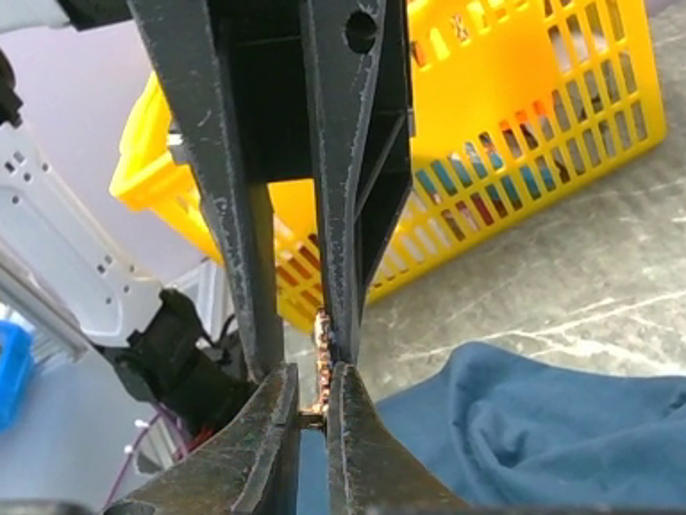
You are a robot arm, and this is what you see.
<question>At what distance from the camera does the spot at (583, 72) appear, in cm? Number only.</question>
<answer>55.1</answer>
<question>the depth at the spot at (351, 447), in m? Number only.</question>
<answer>0.095</answer>
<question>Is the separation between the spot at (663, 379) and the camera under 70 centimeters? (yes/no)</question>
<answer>Yes</answer>
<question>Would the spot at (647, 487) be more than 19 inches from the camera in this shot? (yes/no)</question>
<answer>No</answer>
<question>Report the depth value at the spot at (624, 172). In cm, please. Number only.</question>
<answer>61.7</answer>
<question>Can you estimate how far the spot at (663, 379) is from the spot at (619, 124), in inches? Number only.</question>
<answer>9.7</answer>
